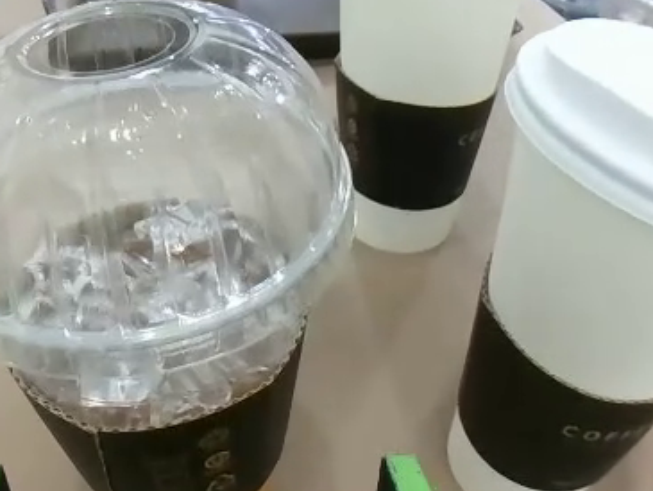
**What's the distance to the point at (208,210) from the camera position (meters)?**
0.102 m.

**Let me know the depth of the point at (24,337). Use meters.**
0.094 m.

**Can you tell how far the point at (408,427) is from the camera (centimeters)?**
25.5 cm.

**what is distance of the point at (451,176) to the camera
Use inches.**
11.9 in.

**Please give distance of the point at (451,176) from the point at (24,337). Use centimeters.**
24.0 cm.

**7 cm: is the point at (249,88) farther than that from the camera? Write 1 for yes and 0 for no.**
1

